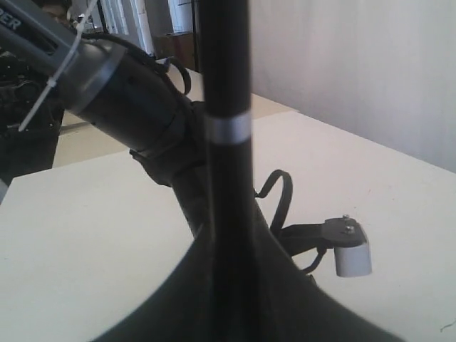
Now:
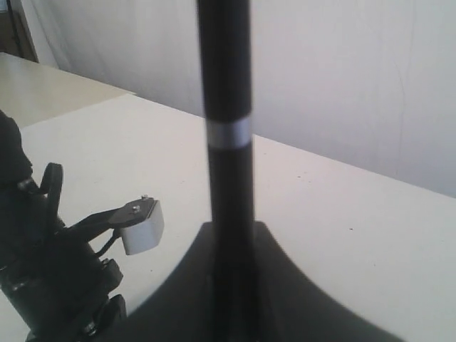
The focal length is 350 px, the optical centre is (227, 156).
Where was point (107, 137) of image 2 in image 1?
[273, 150]
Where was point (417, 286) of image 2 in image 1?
out of view
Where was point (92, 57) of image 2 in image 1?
[259, 74]
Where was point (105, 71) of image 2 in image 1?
[270, 88]
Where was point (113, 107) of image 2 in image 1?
[278, 122]
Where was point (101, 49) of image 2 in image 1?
[270, 67]
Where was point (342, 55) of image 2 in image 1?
out of view
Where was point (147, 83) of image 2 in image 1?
[310, 102]
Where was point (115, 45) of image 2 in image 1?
[284, 63]
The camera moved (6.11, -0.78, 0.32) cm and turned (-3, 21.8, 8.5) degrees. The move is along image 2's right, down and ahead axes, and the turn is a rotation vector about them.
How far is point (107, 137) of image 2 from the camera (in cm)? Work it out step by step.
Match in image 1: (273, 150)
Lens distortion: small
Without the rotation = (273, 150) rotated by (3, -21.8, -8.5) degrees = (135, 134)
Parallax in x = 135 − 107 = 28 px
Pixels from centre = 135 − 227 = -92 px
Depth = (focal length × move right − pixels from centre × move ahead) / parallax = (350 × 6.11 − (-92) × 0.32) / 28 = (2138.5 − (-29.44)) / 28 = 2167.94 / 28 = 77.4 cm
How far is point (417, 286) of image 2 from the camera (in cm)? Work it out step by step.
Match in image 1: out of view, so can't triangulate
Depth ≈ 35.6 cm
